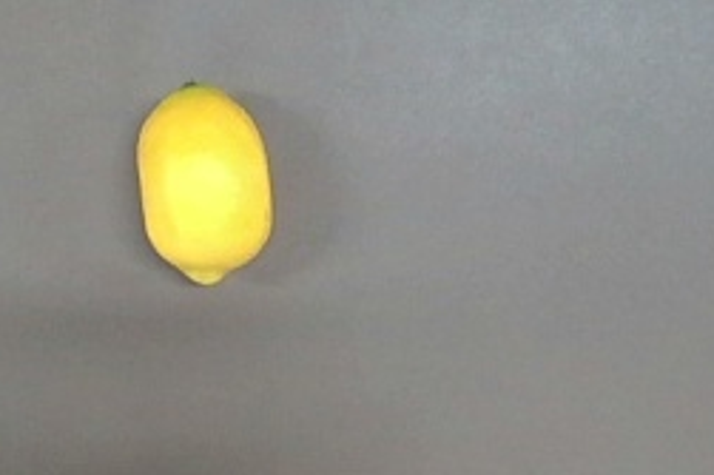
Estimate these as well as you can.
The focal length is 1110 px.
<question>Tell me the width of the lemon in the real world. [cm] Roughly is fine. Answer in JSON.</question>
<answer>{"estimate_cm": 6}</answer>
<question>Can u tell how long the lemon is
[cm] Roughly is fine. Answer in JSON.</question>
<answer>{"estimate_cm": 9}</answer>
